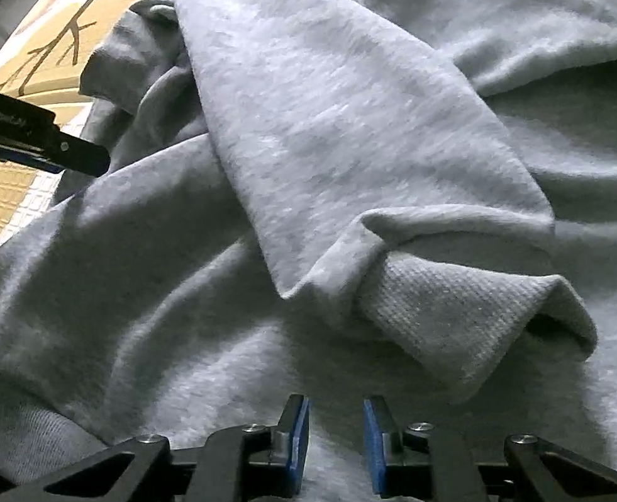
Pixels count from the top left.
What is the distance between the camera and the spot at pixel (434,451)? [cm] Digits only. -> 8.2
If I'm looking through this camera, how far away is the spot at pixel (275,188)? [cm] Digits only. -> 21.9
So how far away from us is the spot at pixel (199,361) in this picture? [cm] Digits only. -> 22.3
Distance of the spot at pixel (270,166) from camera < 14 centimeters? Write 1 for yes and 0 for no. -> 0
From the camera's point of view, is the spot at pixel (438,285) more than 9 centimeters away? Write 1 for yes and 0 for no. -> 1
